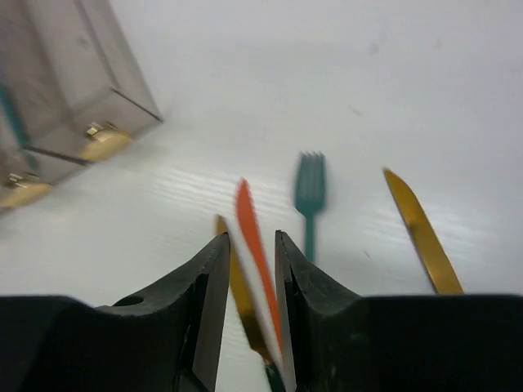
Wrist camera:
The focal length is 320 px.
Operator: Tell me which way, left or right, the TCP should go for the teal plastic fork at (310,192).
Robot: right
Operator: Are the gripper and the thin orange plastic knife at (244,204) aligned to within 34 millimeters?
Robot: No.
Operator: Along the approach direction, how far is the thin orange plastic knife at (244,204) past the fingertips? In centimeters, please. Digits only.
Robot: 7.4
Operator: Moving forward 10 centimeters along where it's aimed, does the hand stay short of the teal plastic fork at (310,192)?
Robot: No.
